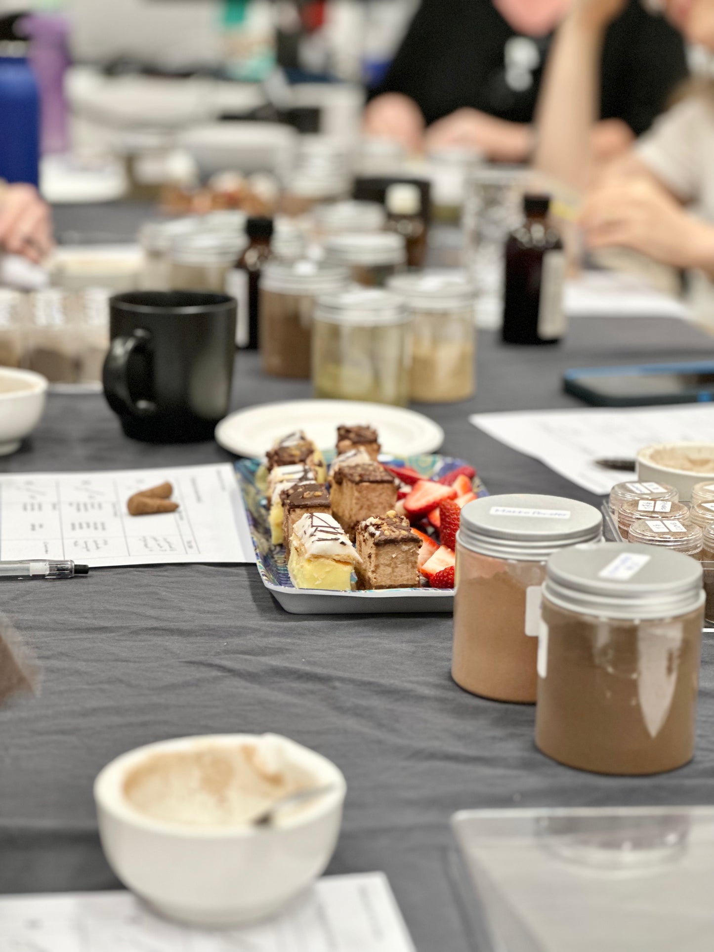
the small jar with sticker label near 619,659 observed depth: 83.3 centimetres
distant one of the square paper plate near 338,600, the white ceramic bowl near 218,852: The square paper plate
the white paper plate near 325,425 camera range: 135.6 centimetres
